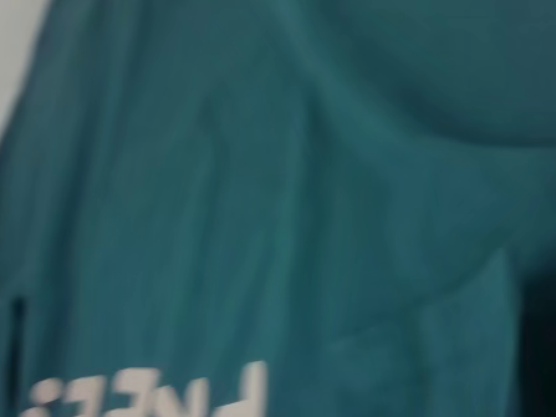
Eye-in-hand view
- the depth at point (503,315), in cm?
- That's 23.6 centimeters.
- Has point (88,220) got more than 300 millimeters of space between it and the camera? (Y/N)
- Y
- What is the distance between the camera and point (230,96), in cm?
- The depth is 41.2 centimeters.
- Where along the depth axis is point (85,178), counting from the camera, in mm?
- Close to 474 millimeters.
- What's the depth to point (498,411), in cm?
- 22.4 centimeters, roughly.
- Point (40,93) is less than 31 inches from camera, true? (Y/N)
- Y
